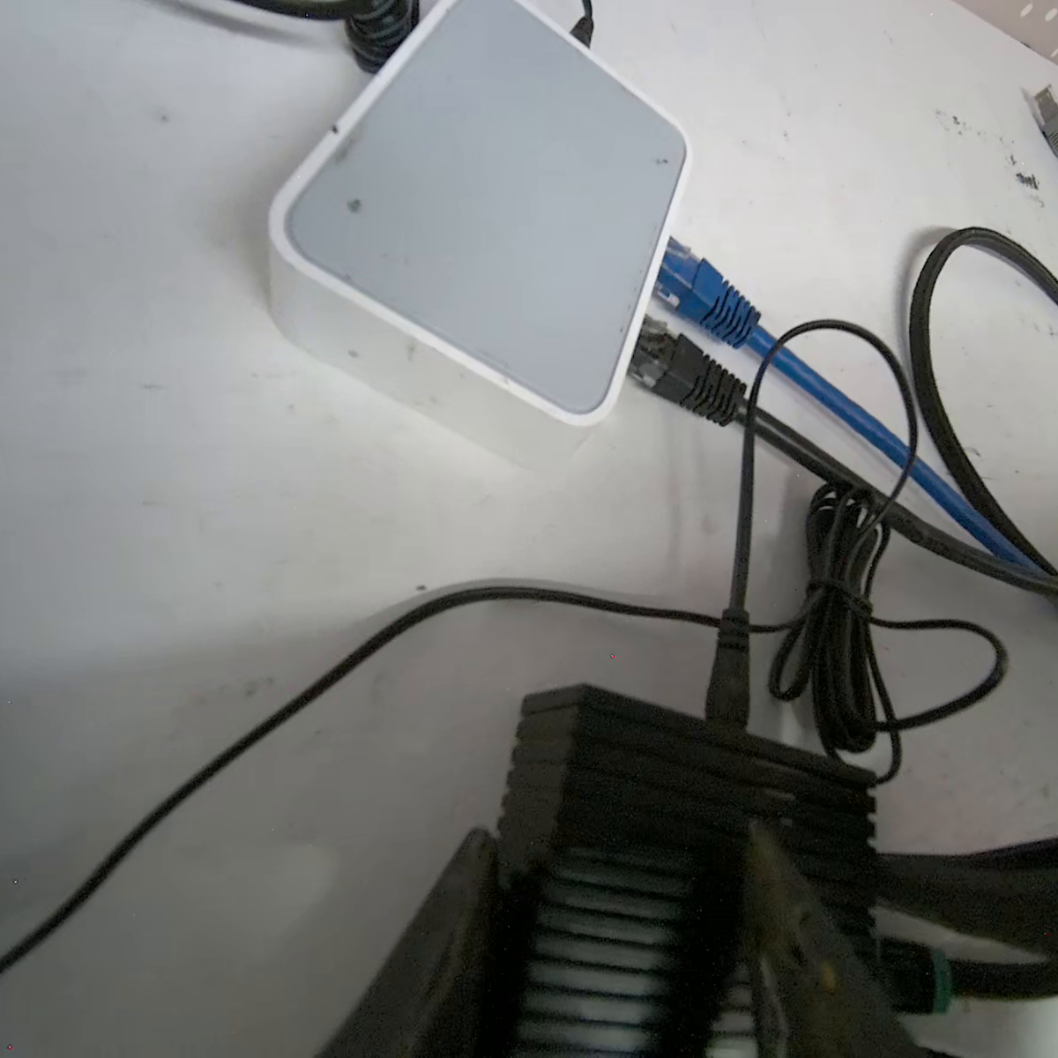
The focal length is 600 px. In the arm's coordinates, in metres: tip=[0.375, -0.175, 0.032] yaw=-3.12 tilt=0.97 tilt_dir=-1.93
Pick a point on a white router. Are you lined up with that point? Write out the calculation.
White router: pixel (473, 214)
Going straight down, the gripper lands at: (613, 860)
Error right in the image ≈ -0.033 m
Error up in the image ≈ 0.111 m
Image right, in the arm's axes = (cos(yaw), sin(yaw)) = (cos(-3.12), sin(-3.12)) = (-1.000, -0.022)
Image up, in the arm's axes = (-sin(yaw), cos(yaw)) = (0.022, -1.000)
Move = error right × image right + error up × image up = -0.033 × (-1.000, -0.022) + 0.111 × (0.022, -1.000) = (0.035, -0.110) m
New position = tip + move = (0.375, -0.175) + (0.035, -0.110) = (0.410, -0.285) m
Distance to move = √(0.035² + (-0.110)²) = 0.115 m
Lined up (within 0.02 m)? 0.115 ≥ 0.02, so no
